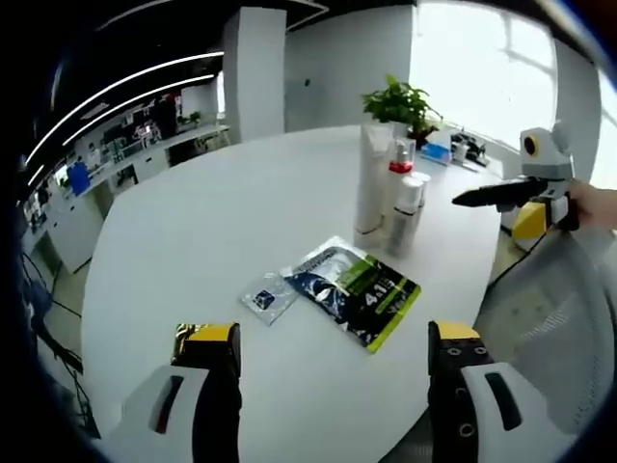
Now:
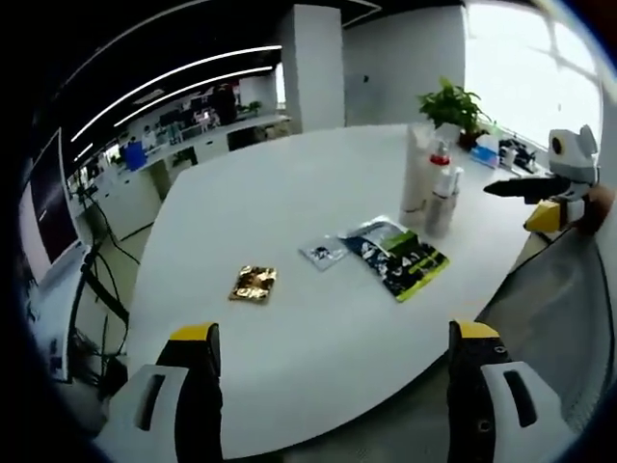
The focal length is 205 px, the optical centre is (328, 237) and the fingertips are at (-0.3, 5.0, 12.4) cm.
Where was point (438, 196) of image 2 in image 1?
[401, 212]
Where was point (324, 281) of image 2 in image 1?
[273, 337]
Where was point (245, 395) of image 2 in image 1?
out of view
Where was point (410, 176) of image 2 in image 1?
[365, 189]
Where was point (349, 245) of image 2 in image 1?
[297, 285]
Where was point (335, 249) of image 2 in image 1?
[281, 293]
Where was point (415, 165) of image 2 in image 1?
[372, 175]
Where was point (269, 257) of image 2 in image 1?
[205, 310]
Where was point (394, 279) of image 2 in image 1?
[359, 324]
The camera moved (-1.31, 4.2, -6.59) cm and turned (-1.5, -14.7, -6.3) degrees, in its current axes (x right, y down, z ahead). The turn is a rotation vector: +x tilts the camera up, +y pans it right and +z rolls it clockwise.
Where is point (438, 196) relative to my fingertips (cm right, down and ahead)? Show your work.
Match in image 1: (401, 212)
Lens distortion: too large to triangulate
Depth ≈ 28.8 cm
Right of the camera ≈ 17.4 cm
Down from the camera ≈ -6.6 cm
Offset = (right, down, depth) - fingertips = (17.4, -6.6, 28.8) - (-0.3, 5.0, 12.4) = (17.7, -11.6, 16.4) cm
Would closing now pinch that exact spot? no
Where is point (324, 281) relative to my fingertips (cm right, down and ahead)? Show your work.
Match in image 1: (273, 337)
Lens distortion: too large to triangulate
Depth ≈ 28.2 cm
Right of the camera = (x - centre x) · depth / focal length = (324 - 328) · 28.2 / 205 = -0.6 cm
Down from the camera = (y - centre y) · depth / focal length = (281 - 237) · 28.2 / 205 = 6.1 cm
Offset = (right, down, depth) - fingertips = (-0.6, 6.1, 28.2) - (-0.3, 5.0, 12.4) = (-0.3, 1.1, 15.8) cm
Would closing now pinch that exact spot? no
